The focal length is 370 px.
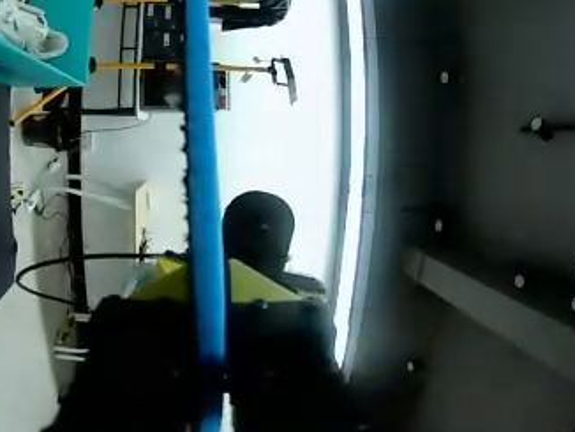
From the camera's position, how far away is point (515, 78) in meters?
2.299

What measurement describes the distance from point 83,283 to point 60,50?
315.6cm

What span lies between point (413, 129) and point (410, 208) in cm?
73.2

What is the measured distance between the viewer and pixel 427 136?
3317mm

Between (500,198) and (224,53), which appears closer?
(500,198)

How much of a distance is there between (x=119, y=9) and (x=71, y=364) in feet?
10.544

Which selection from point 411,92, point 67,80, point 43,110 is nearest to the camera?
point 67,80

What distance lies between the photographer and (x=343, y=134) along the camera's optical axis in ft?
11.059

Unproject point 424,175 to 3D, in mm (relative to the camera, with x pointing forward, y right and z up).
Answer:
(3383, 1314, 326)

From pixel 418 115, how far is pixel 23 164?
329.4 centimetres

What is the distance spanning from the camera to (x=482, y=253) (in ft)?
9.172

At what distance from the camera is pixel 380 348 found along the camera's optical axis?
368.2 centimetres

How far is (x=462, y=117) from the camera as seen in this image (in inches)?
114.73

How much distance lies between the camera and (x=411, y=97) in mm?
3222

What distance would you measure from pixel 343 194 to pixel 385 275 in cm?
89.9

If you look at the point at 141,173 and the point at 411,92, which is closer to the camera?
the point at 141,173

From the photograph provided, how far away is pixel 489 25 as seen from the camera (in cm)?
242.7

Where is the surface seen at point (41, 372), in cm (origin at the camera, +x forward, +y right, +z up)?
(215.4, -169.1, -129.7)

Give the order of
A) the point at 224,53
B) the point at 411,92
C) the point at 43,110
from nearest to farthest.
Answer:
the point at 43,110 → the point at 224,53 → the point at 411,92

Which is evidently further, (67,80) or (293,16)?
(293,16)

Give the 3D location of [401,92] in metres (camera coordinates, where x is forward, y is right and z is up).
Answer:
(3.179, 1.080, 1.066)

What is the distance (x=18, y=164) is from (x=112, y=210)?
1203 millimetres

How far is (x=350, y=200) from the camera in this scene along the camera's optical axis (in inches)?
127.97
